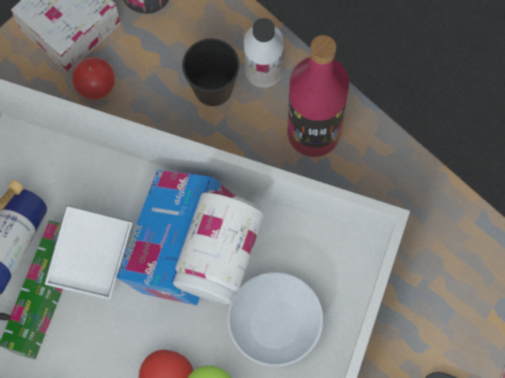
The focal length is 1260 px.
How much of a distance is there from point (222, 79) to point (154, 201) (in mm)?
227

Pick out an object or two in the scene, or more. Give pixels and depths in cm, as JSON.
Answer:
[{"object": "bottle", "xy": [317, 100], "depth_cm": 158.6}]

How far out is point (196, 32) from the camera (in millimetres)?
1835

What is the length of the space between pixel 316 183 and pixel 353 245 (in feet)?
0.457

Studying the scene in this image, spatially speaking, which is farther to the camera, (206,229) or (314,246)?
(314,246)

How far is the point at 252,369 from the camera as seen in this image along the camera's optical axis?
1.688 m

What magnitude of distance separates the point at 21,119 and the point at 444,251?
620 mm

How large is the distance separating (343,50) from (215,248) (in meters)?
1.184

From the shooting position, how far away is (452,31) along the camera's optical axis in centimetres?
268.1

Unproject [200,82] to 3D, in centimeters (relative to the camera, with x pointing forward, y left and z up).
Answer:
(180.8, 7.4, 15.3)

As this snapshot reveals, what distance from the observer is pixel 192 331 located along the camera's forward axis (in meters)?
1.704

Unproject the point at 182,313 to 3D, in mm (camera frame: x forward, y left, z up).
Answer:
(1712, 95, -168)

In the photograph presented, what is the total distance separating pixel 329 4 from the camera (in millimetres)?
2702

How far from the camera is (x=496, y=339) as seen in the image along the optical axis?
1700 mm

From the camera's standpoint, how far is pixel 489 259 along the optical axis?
1732mm

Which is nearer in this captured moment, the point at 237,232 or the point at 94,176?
the point at 237,232

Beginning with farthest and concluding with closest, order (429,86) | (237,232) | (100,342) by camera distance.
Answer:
(429,86) → (100,342) → (237,232)

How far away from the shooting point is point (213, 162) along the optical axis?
5.489 feet
